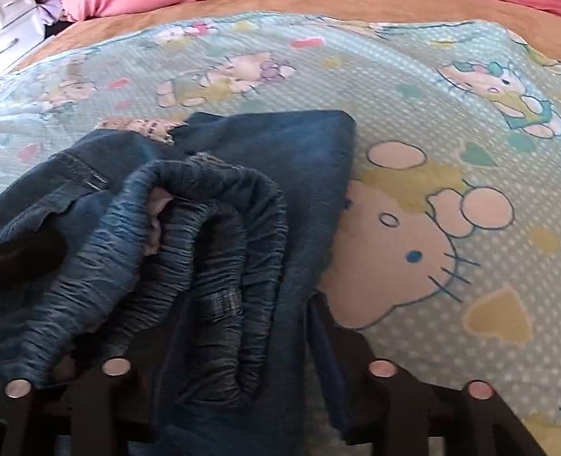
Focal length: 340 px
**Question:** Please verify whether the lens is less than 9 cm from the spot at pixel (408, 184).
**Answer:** No

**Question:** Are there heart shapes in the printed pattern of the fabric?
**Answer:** Yes, there are hearts.

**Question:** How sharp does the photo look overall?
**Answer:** It looks a little soft, with fine details slightly smeared.

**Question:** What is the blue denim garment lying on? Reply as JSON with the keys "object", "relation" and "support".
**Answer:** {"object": "blue denim garment", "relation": "on", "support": "patterned sheet"}

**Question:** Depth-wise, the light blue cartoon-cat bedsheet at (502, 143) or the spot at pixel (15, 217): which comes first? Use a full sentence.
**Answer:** Looking at the light blue cartoon-cat bedsheet at (502, 143) and the spot at pixel (15, 217), the camera sits closer to the spot at pixel (15, 217).

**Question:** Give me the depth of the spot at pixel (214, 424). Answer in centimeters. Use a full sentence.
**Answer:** Measured from the camera, the spot at pixel (214, 424) is 10.0 cm away.

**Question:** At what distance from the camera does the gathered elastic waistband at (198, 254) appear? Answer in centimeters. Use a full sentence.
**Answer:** Looking through the camera, the gathered elastic waistband at (198, 254) is about 11.7 cm away.

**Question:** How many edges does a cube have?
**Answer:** A cube has 12 edges.

